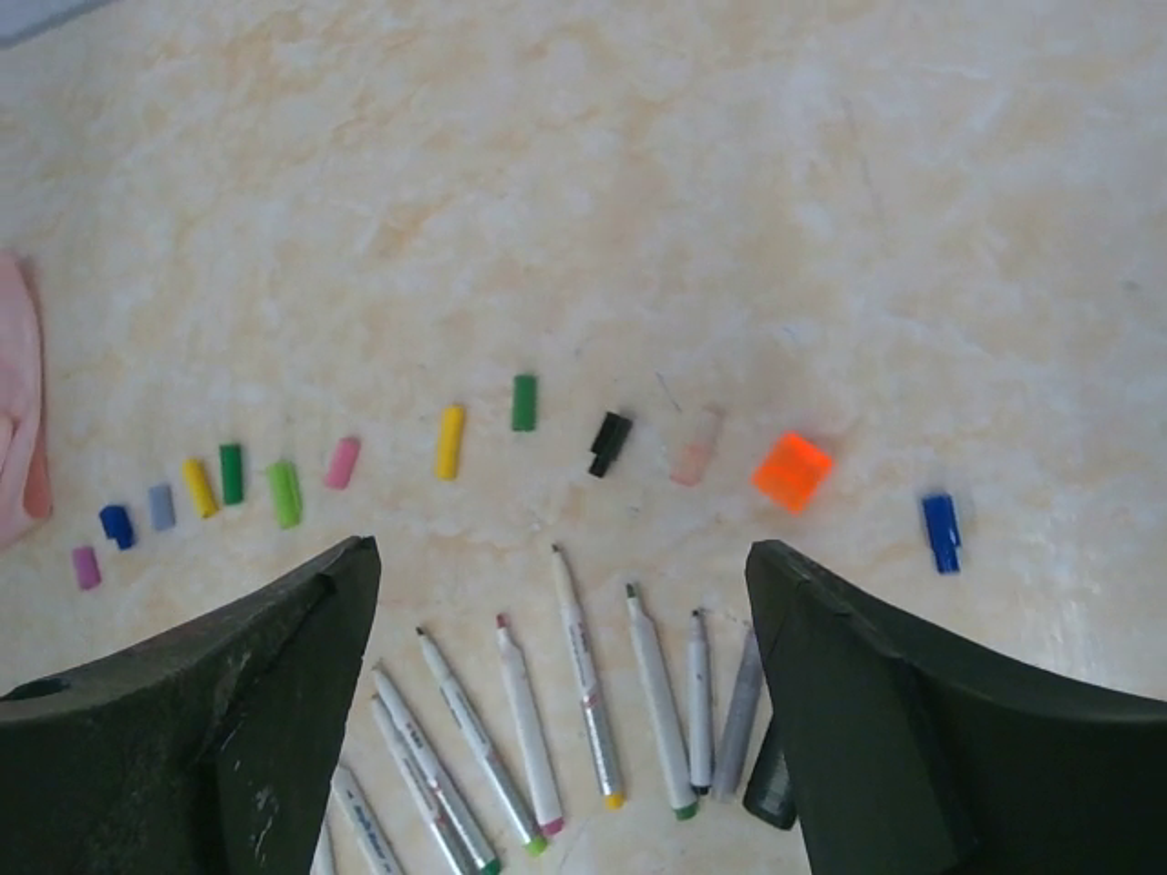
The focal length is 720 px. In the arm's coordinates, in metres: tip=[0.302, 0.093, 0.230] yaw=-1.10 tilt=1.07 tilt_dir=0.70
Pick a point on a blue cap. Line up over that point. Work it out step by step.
Blue cap: pixel (938, 505)
Where the gripper would land: (741, 548)
Error right in the picture ≈ 0.088 m
Error up in the picture ≈ 0.018 m
Picture right, in the arm's axes = (cos(yaw), sin(yaw)) = (cos(-1.10), sin(-1.10)) = (0.454, -0.891)
Picture up, in the arm's axes = (-sin(yaw), cos(yaw)) = (0.891, 0.454)
Move = error right * picture right + error up * picture up = 0.088 * (0.454, -0.891) + 0.018 * (0.891, 0.454) = (0.056, -0.070) m
New position = tip + move = (0.302, 0.093) + (0.056, -0.070) = (0.358, 0.023) m
Length of the move = sqrt(0.056^2 + (-0.070)^2) = 0.090 m
Lined up already (within 0.02 m)? 0.090 >= 0.02, so no
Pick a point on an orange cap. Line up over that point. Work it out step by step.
Orange cap: pixel (795, 465)
Where the gripper would land: (741, 548)
Error right in the picture ≈ 0.028 m
Error up in the picture ≈ 0.038 m
Picture right, in the arm's axes = (cos(yaw), sin(yaw)) = (cos(-1.10), sin(-1.10)) = (0.454, -0.891)
Picture up, in the arm's axes = (-sin(yaw), cos(yaw)) = (0.891, 0.454)
Move = error right * picture right + error up * picture up = 0.028 * (0.454, -0.891) + 0.038 * (0.891, 0.454) = (0.047, -0.008) m
New position = tip + move = (0.302, 0.093) + (0.047, -0.008) = (0.349, 0.085) m
Length of the move = sqrt(0.047^2 + (-0.008)^2) = 0.048 m
Lined up already (within 0.02 m)? 0.048 >= 0.02, so no
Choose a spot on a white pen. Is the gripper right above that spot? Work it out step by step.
White pen: pixel (549, 812)
Where the gripper would land: (741, 548)
Error right in the picture ≈ -0.100 m
Error up in the picture ≈ -0.134 m
Picture right, in the arm's axes = (cos(yaw), sin(yaw)) = (cos(-1.10), sin(-1.10)) = (0.454, -0.891)
Picture up, in the arm's axes = (-sin(yaw), cos(yaw)) = (0.891, 0.454)
Move = error right * picture right + error up * picture up = -0.100 * (0.454, -0.891) + (-0.134) * (0.891, 0.454) = (-0.165, 0.028) m
New position = tip + move = (0.302, 0.093) + (-0.165, 0.028) = (0.137, 0.121) m
Length of the move = sqrt((-0.165)^2 + 0.028^2) = 0.167 m
Lined up (within 0.02 m)? 0.167 >= 0.02, so no
